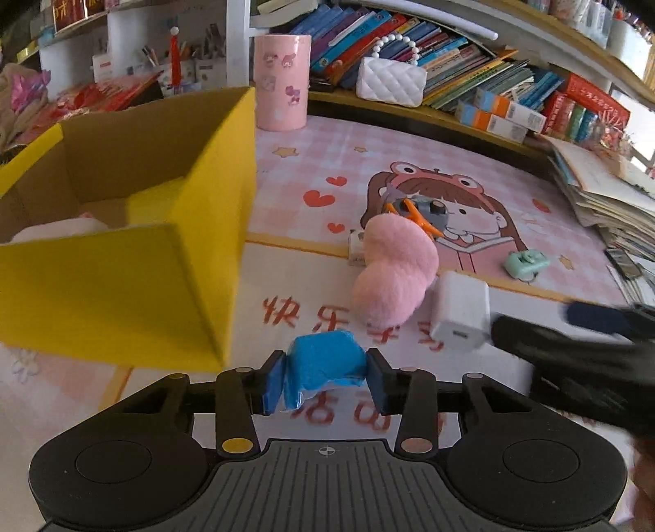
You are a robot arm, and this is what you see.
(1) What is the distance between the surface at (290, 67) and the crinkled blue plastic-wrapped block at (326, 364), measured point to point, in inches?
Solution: Best guess: 16.8 inches.
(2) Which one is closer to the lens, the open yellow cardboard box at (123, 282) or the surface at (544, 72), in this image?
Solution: the open yellow cardboard box at (123, 282)
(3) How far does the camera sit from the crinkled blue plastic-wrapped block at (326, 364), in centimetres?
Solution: 13.2 centimetres.
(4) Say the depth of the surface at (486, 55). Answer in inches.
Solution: I'd say 16.6 inches.
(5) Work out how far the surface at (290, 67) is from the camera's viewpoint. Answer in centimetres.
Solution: Somewhere near 36.6 centimetres.
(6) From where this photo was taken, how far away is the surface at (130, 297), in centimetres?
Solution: The camera is 11.8 centimetres from the surface at (130, 297).
